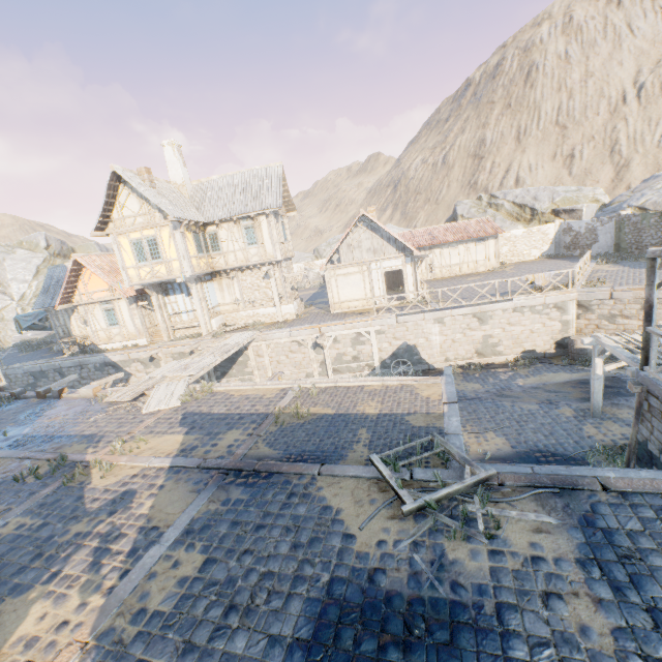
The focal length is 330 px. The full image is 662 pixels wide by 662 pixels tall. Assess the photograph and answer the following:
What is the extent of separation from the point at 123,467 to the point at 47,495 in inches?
58.7

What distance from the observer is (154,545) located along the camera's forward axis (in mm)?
5445

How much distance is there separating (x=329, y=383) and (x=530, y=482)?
20.4ft

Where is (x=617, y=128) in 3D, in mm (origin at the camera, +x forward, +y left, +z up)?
(48031, -41502, 29344)

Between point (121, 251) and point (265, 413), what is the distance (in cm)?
1540

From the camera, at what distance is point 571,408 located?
1288cm

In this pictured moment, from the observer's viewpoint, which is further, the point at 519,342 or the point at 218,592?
the point at 519,342

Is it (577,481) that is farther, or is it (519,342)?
(519,342)

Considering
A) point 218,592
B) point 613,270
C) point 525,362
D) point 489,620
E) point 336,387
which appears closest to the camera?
point 489,620

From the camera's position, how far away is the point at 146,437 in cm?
926

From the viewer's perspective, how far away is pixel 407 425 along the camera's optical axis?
7.70 m

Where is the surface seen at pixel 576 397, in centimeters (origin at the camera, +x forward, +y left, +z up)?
(1352, -1003, -272)

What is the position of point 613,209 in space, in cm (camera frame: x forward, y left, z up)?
(2744, -2345, 1007)

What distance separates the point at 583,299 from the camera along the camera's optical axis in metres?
16.6

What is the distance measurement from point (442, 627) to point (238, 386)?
9263 mm

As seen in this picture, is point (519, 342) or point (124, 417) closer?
point (124, 417)

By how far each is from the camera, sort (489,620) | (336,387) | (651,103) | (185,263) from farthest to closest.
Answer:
(651,103) > (185,263) > (336,387) > (489,620)

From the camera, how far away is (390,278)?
26.7 meters

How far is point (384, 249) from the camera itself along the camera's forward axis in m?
20.5

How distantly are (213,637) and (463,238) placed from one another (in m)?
29.2

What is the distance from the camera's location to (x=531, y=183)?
51219 millimetres

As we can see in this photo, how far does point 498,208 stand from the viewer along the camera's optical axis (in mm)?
36406

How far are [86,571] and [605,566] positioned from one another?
24.0 feet
